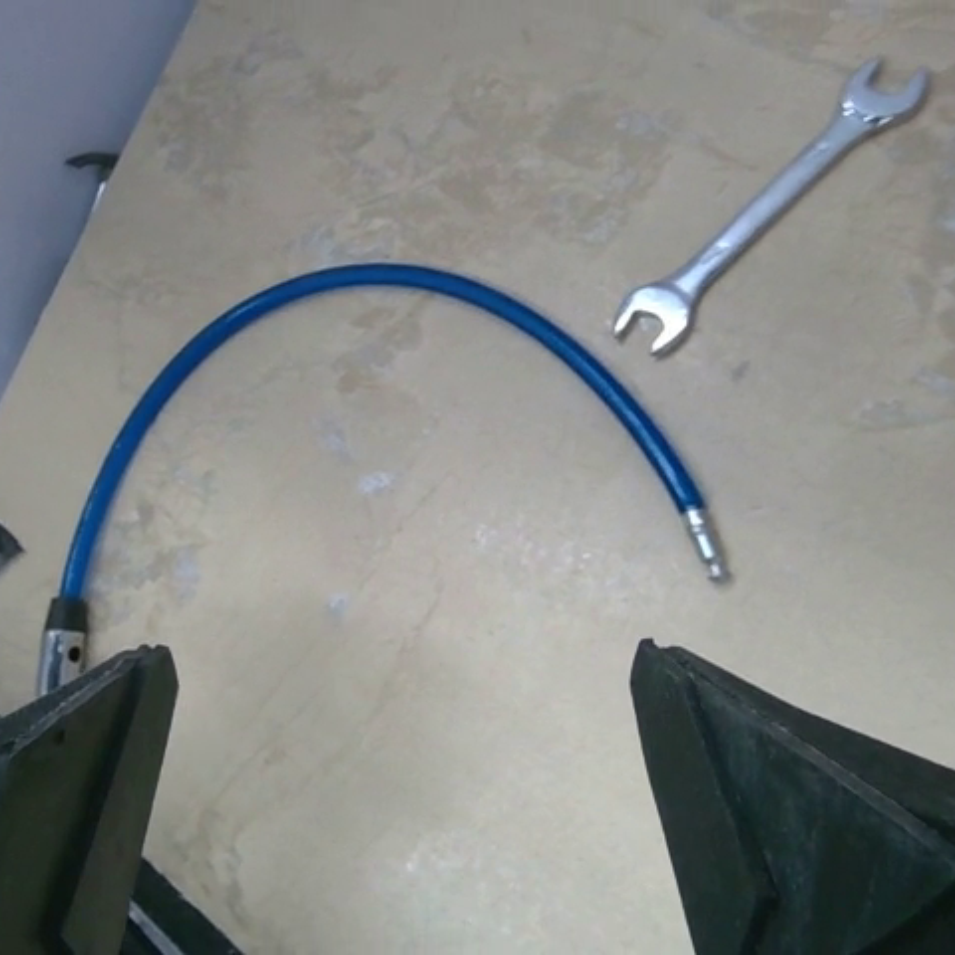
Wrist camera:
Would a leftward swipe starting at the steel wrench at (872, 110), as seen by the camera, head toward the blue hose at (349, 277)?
Yes
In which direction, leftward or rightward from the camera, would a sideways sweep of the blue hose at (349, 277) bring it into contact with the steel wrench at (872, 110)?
Rightward
